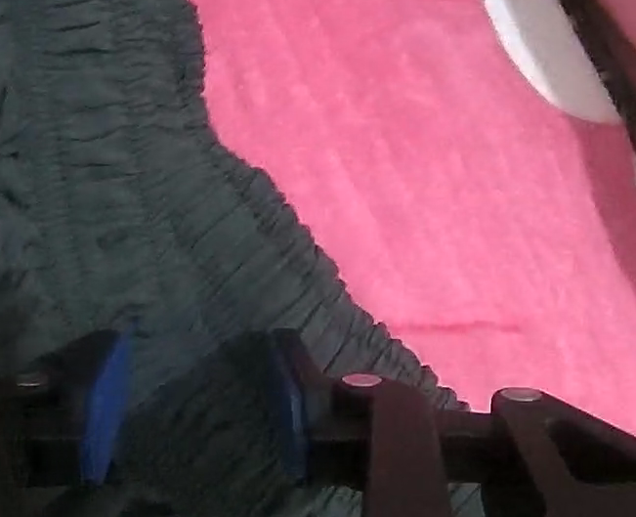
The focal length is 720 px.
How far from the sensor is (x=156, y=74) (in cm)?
14.5

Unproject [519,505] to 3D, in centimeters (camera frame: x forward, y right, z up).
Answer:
(7.5, 2.3, -2.7)

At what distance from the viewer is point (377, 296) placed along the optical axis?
0.638 ft

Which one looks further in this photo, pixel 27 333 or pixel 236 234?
pixel 236 234

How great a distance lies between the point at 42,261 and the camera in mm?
121

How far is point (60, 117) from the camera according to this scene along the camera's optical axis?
0.431 ft

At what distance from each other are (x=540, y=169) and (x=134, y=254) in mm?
164

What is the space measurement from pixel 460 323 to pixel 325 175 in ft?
0.194

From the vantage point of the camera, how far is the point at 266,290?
143 mm

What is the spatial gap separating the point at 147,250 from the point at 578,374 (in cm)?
16.1

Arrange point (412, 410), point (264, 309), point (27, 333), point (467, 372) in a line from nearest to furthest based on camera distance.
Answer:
point (412, 410) → point (27, 333) → point (264, 309) → point (467, 372)

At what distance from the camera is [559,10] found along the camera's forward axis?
11.11 inches

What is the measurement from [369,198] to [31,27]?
0.104m

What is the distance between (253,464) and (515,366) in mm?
114

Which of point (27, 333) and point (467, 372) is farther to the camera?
point (467, 372)

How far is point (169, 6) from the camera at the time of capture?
154 mm

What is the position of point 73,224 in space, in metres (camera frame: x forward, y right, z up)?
(0.129, -0.045, 0.006)

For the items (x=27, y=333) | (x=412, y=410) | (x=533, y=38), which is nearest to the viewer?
(x=412, y=410)

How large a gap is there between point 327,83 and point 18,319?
0.390 ft

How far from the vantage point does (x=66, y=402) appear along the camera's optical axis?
9.2 cm

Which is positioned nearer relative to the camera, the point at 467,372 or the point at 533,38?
the point at 467,372

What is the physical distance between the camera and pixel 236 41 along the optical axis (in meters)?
0.189

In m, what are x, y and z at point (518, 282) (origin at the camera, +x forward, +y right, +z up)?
(0.227, 0.064, -0.009)
